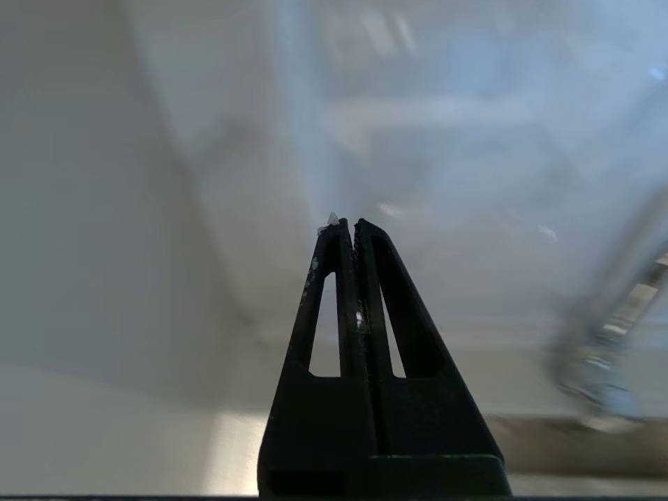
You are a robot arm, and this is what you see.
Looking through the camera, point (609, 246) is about 17.2 inches away.
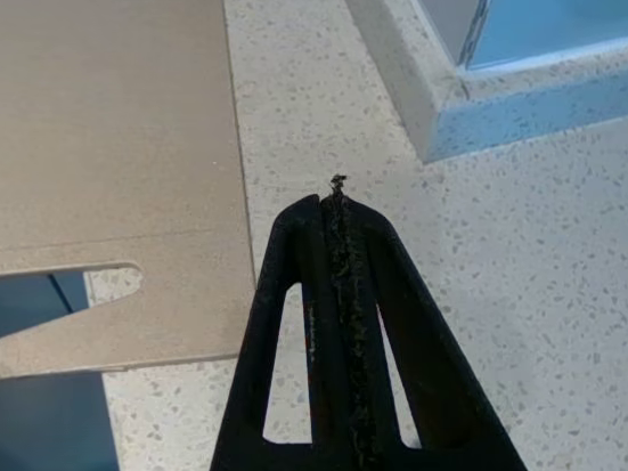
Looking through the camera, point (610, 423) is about 12.2 inches away.
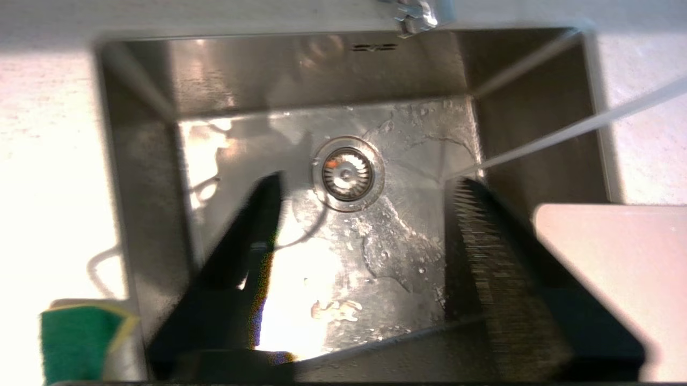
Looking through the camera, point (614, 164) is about 15.0 inches away.
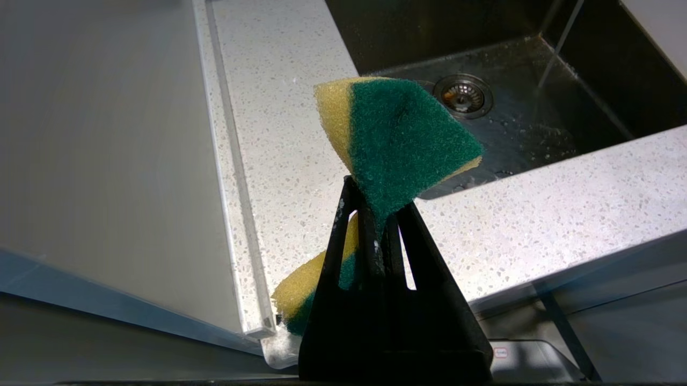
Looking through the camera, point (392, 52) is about 25.2 inches away.
